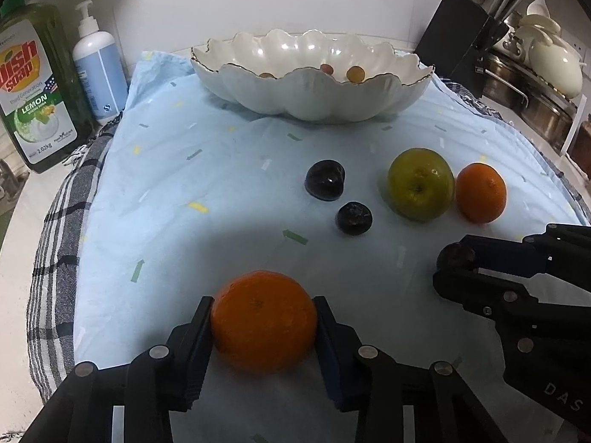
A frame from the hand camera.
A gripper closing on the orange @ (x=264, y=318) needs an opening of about 4.1 cm.
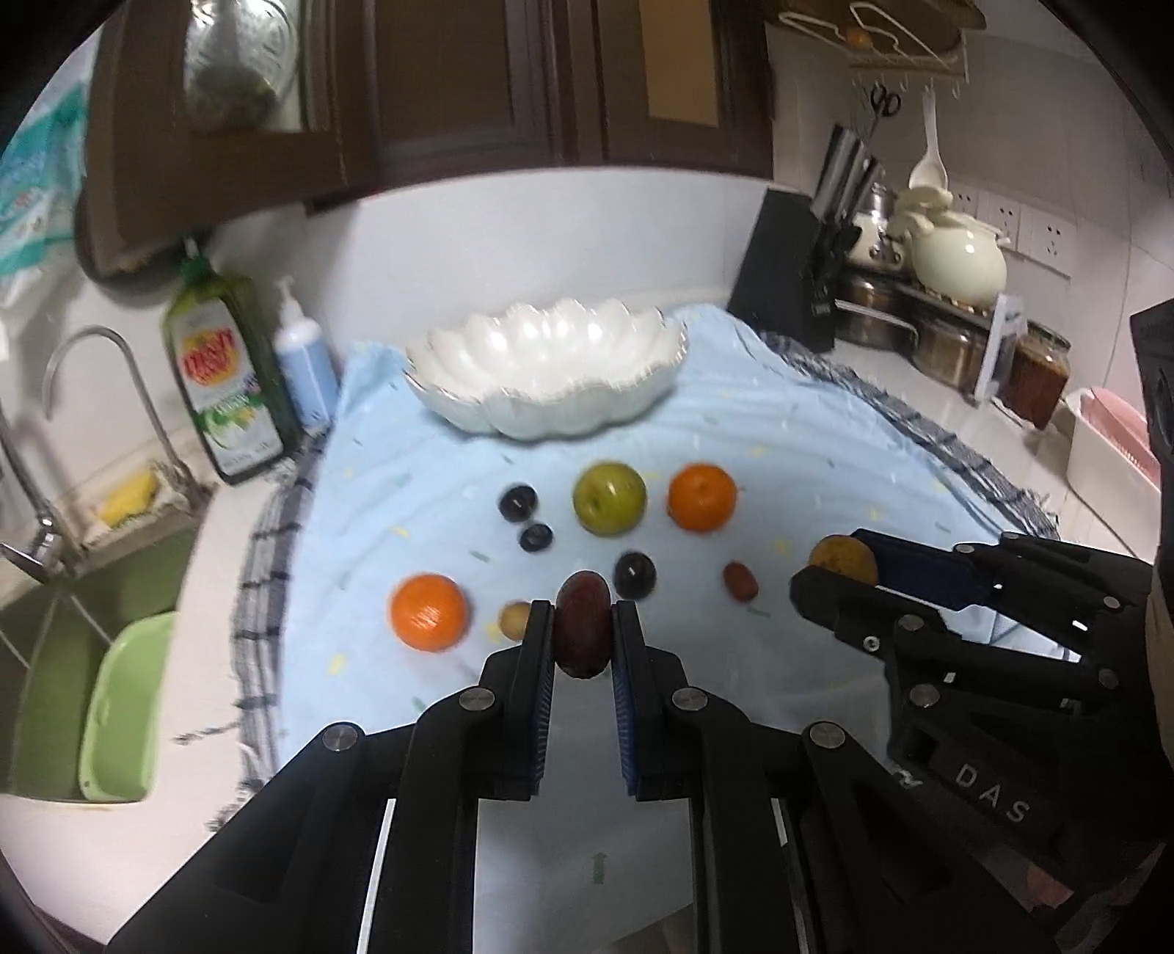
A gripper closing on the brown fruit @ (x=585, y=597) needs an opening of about 1.4 cm.
